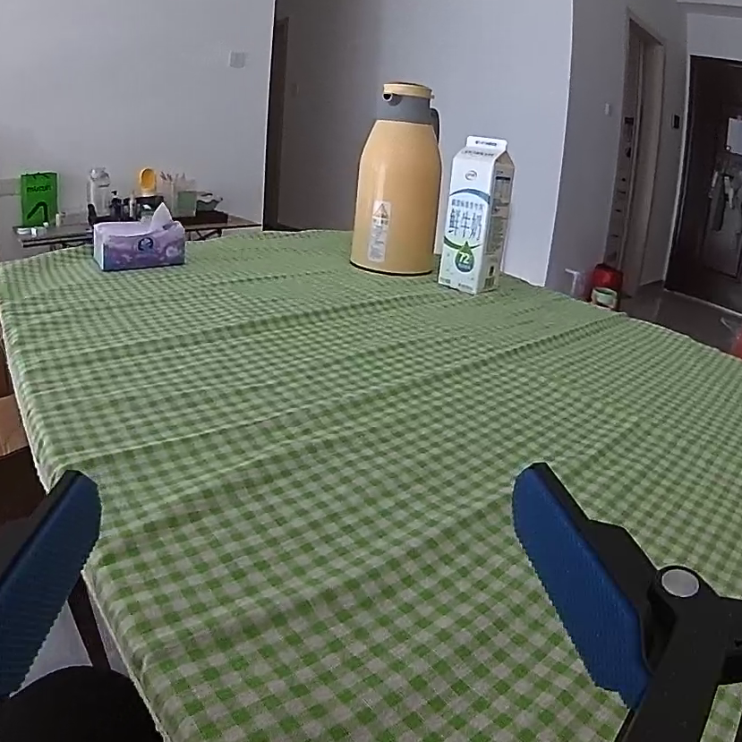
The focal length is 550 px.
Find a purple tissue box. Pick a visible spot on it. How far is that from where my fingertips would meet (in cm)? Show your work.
Where the fingertips would meet: pixel (314, 469), depth ≈ 12.9 cm
Purple tissue box: pixel (120, 244), depth ≈ 79.8 cm
Forward = object depth − fingertip depth = 79.8 − 12.9 = 66.9 cm
Right of the fingertips ≈ -28.8 cm
Down from the fingertips ≈ -14.6 cm
Distance = √(forward² + right² + down²) = √(66.9² + (-28.8)² + (-14.6)²) = 74.3 cm
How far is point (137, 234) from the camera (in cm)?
80.9
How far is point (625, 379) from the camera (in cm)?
52.7
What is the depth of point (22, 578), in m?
0.079
